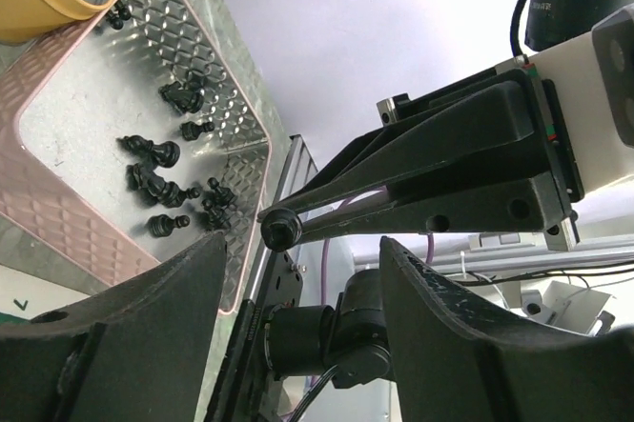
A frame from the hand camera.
Would cropping away the right half of the photo leave the black pawn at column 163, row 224 in it?

yes

Using clock directions with 12 straight ahead, is the black pawn nearer 9 o'clock or 3 o'clock for someone behind the camera facing the same way?

9 o'clock

